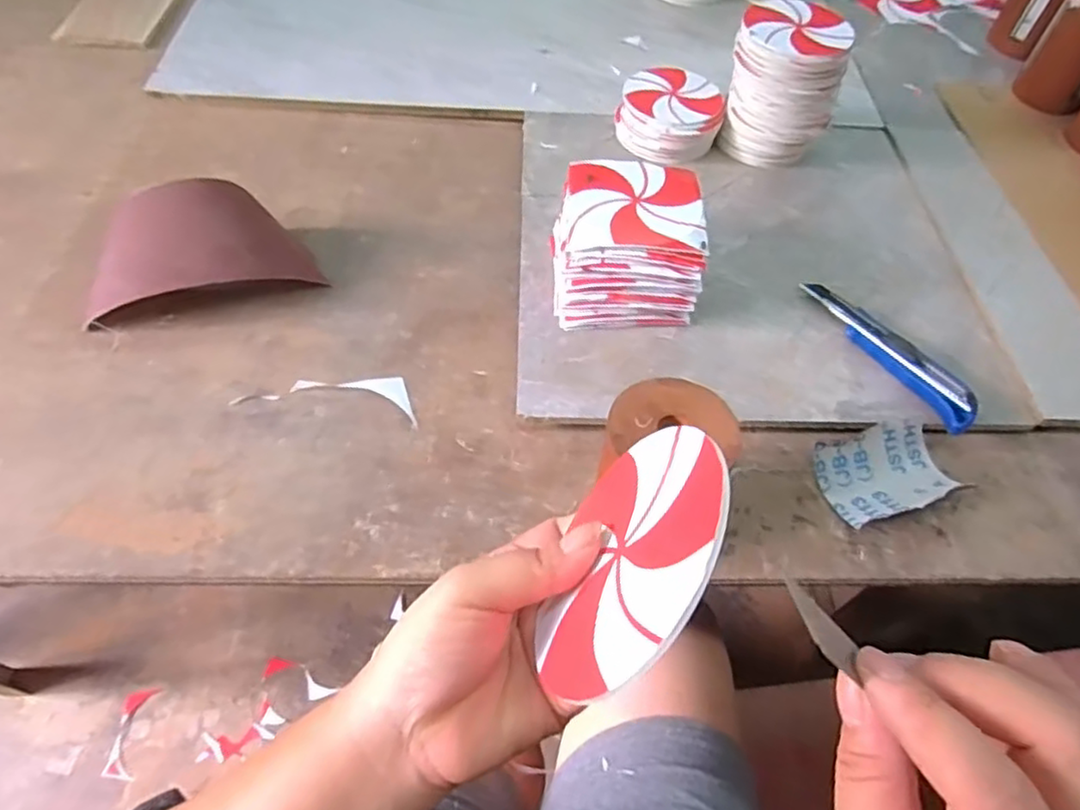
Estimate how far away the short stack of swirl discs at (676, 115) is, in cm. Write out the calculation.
Edge pixels: (614, 113), (725, 113)
Actual span ≈ 11.4 cm
Span in pixels = 725 - 614 = 111 px
Focal length ≈ 670 px
Depth = focal length · actual span / span in pixels = 670 · 11.4 / 111 = 68.8 cm
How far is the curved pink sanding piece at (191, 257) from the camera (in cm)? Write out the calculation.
Edge pixels: (85, 322), (326, 277)
Actual span ≈ 19.6 cm
Span in pixels = √((326 - 85)² + (322 - 277)²) = 245 px
Depth = focal length · actual span / span in pixels = 670 · 19.6 / 245 = 53.6 cm
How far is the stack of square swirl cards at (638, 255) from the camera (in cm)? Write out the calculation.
Edge pixels: (628, 160), (628, 327)
Actual span ≈ 13.5 cm
Span in pixels = 327 - 160 = 167 px
Depth = focal length · actual span / span in pixels = 670 · 13.5 / 167 = 54.2 cm
